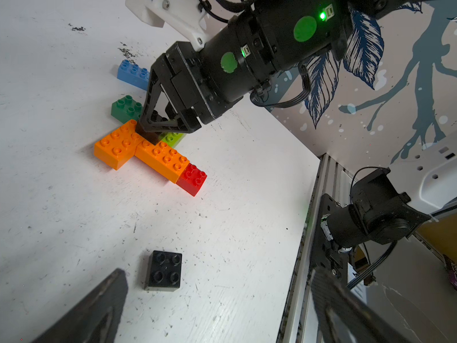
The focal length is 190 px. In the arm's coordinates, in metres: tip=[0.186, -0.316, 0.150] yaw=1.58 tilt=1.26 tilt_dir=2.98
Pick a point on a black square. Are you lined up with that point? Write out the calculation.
Black square: at (163, 277)
Going straight down, the gripper lands at: (151, 317)
Error right in the picture ≈ 0.000 m
Error up in the picture ≈ 0.026 m
Picture right, in the arm's axes = (cos(yaw), sin(yaw)) = (cos(1.58), sin(1.58)) = (-0.009, 1.000)
Picture up, in the arm's axes = (-sin(yaw), cos(yaw)) = (-1.000, -0.009)
Move = error right * picture right + error up * picture up = 0.000 * (-0.009, 1.000) + 0.026 * (-1.000, -0.009) = (-0.026, 0.000) m
Goal = tip + move = (0.186, -0.316) + (-0.026, 0.000) = (0.160, -0.316) m
Length of the move = sqrt((-0.026)^2 + 0.000^2) = 0.026 m
Lined up (within 0.02 m)? 0.026 >= 0.02, so no
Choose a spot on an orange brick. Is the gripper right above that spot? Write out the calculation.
Orange brick: at (116, 147)
Going straight down, the gripper lands at: (151, 317)
Error right in the picture ≈ -0.085 m
Error up in the picture ≈ 0.142 m
Picture right, in the arm's axes = (cos(yaw), sin(yaw)) = (cos(1.58), sin(1.58)) = (-0.009, 1.000)
Picture up, in the arm's axes = (-sin(yaw), cos(yaw)) = (-1.000, -0.009)
Move = error right * picture right + error up * picture up = -0.085 * (-0.009, 1.000) + 0.142 * (-1.000, -0.009) = (-0.141, -0.086) m
Goal = tip + move = (0.186, -0.316) + (-0.141, -0.086) = (0.045, -0.402) m
Length of the move = sqrt((-0.141)^2 + (-0.086)^2) = 0.165 m
Lined up (within 0.02 m)? 0.165 >= 0.02, so no
